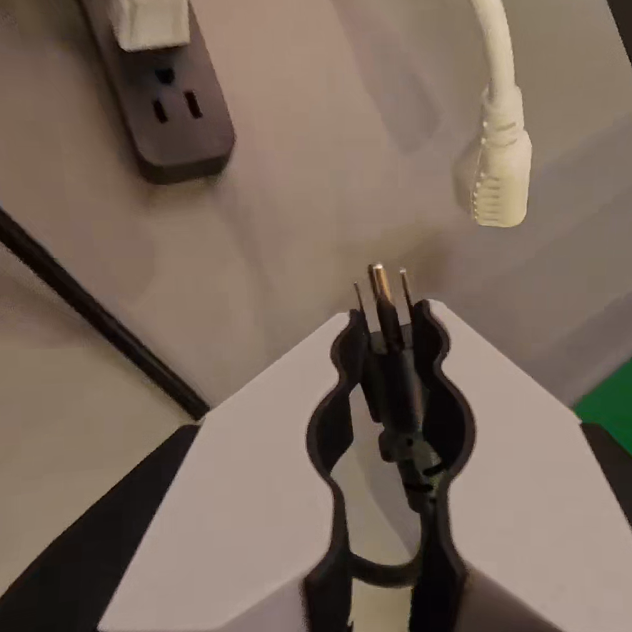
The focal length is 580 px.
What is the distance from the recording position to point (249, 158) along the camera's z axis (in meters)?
0.267

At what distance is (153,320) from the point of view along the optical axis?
251mm

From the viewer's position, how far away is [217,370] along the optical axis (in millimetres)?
256

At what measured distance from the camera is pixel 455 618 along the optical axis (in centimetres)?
6.7

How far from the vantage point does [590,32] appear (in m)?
0.322

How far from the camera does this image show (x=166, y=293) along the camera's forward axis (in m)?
0.253

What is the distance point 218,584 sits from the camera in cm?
6.8
